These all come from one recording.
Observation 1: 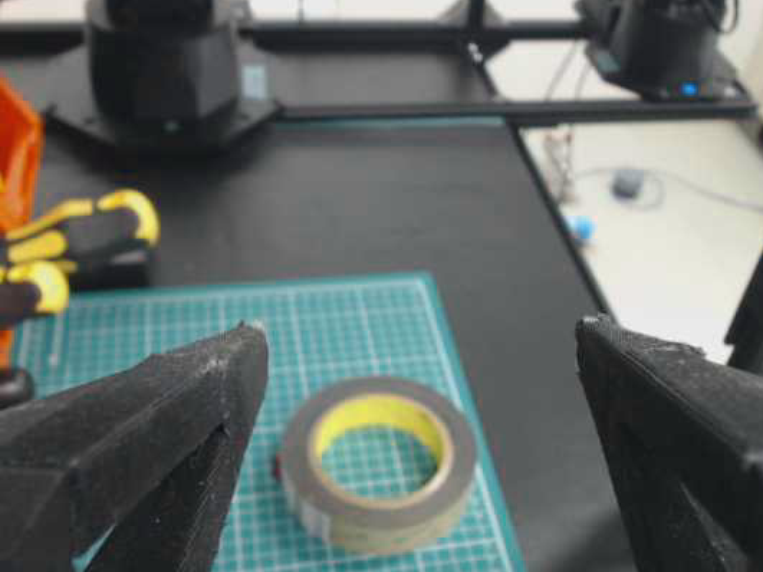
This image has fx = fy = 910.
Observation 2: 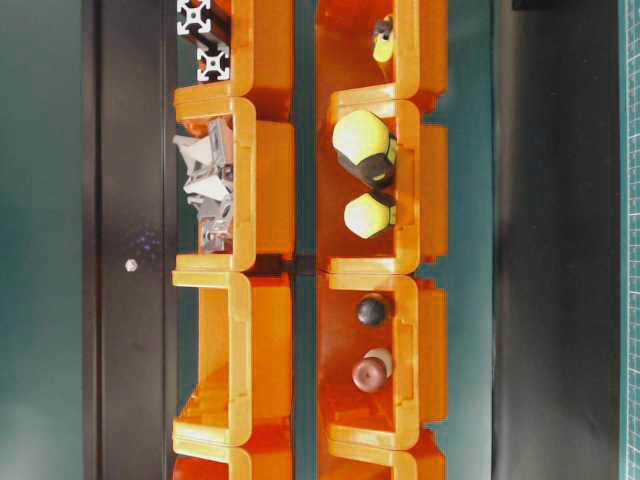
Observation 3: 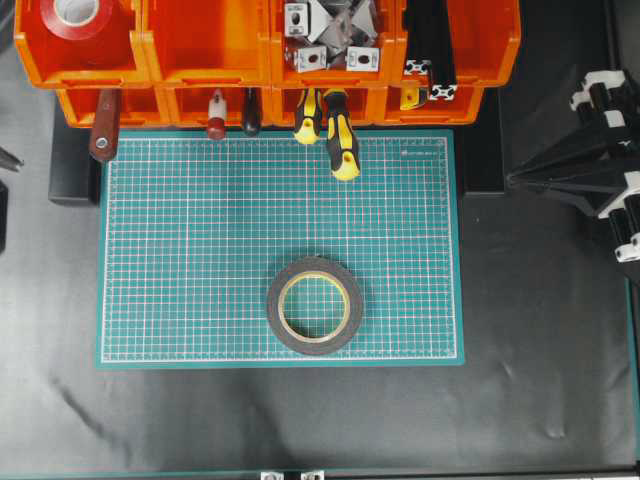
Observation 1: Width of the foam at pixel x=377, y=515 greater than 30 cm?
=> No
